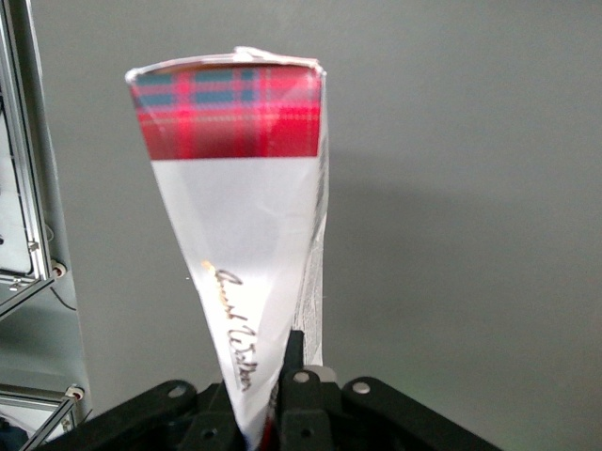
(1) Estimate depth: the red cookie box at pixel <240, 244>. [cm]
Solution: 9.4 cm
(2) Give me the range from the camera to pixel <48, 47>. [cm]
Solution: 44.9 cm
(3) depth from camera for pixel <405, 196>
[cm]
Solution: 47.4 cm
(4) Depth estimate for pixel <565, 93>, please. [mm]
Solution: 415 mm
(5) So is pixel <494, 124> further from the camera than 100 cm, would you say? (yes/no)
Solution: no
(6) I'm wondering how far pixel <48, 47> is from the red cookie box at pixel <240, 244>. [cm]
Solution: 51.8 cm
